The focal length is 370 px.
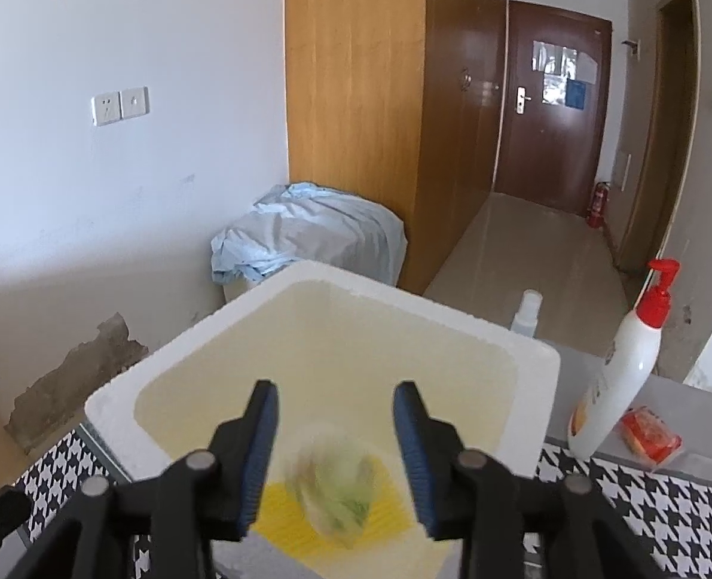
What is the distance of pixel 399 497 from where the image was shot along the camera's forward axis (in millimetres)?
240

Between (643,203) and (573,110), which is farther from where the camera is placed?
(573,110)

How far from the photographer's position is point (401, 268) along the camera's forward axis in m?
1.502

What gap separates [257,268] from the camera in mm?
1160

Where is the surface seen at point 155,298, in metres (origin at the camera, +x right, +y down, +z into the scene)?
(-0.676, 0.027, 1.109)

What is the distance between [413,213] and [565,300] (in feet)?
3.832

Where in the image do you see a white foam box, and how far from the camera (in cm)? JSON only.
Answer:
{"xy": [538, 368], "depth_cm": 16.8}

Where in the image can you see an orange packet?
(651, 437)

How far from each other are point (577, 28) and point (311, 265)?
379.9cm

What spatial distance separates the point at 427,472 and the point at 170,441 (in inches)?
5.65

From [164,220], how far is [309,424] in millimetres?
1032

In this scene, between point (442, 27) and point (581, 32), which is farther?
point (581, 32)

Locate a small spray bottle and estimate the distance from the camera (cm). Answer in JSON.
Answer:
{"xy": [526, 311], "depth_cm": 29.2}

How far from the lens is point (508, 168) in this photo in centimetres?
334.0

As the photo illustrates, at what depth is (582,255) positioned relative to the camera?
7.942 feet

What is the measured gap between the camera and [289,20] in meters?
1.178

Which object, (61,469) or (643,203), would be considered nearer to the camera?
(61,469)

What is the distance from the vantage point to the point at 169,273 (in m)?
1.136

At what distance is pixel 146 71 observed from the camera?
2.628ft

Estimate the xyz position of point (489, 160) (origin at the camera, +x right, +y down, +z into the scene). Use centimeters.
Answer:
(121.0, -115.7, 299.2)
